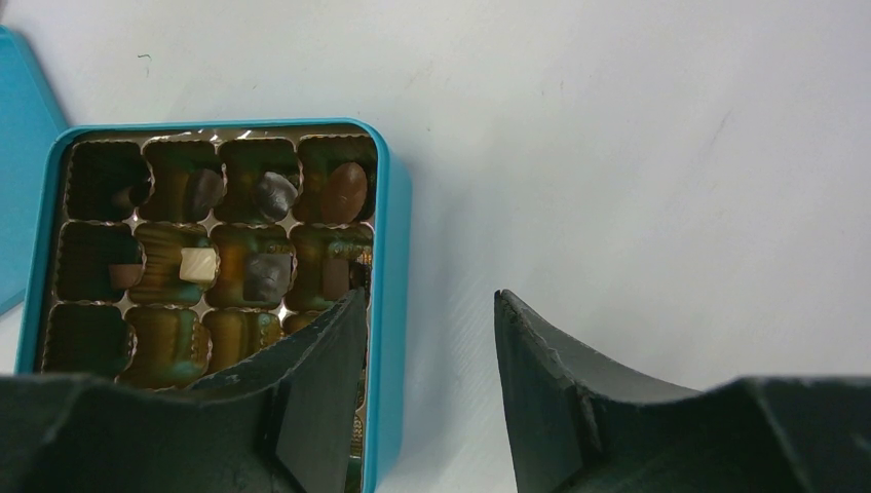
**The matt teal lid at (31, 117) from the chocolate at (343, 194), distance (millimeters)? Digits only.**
243

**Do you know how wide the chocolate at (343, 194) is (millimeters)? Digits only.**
25

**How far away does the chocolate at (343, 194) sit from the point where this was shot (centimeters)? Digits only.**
23.7

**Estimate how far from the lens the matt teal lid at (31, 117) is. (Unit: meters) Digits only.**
0.301

